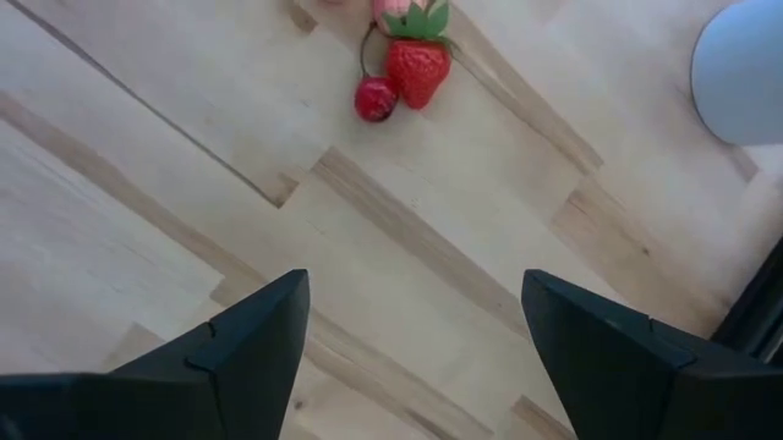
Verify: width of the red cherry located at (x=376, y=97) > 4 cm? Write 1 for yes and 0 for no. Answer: 0
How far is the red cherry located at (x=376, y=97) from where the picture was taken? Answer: about 19.5 cm
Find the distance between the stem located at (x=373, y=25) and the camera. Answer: about 20.8 cm
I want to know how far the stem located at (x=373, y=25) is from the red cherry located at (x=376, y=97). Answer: about 4.4 cm
